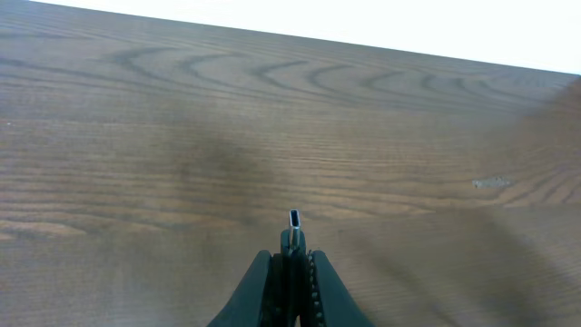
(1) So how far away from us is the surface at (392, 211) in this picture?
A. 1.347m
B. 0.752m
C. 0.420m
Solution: C
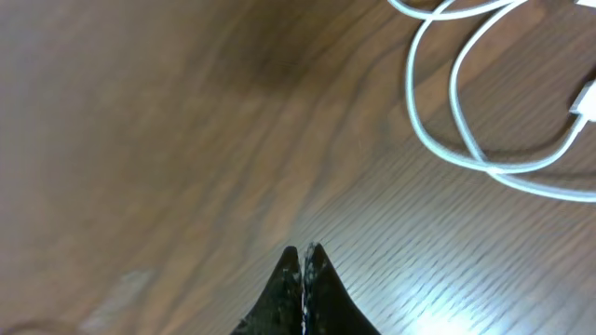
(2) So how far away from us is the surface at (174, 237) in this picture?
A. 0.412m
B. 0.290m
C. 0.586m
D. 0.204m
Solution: D
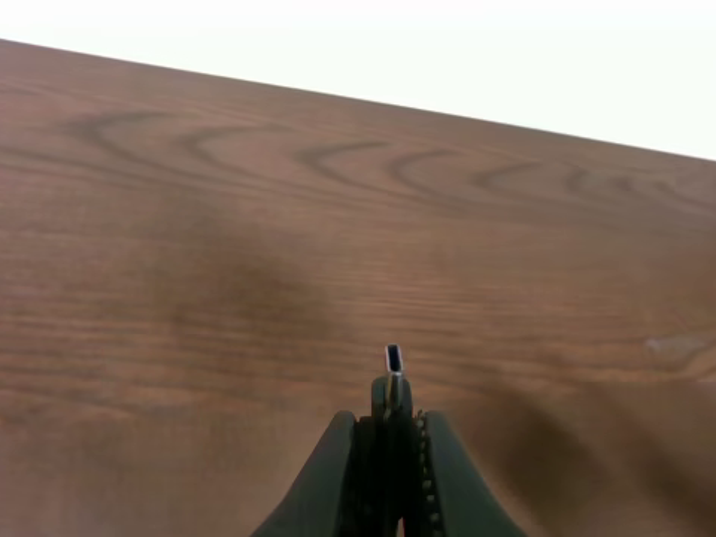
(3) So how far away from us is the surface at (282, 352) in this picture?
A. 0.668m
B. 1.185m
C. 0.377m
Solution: C
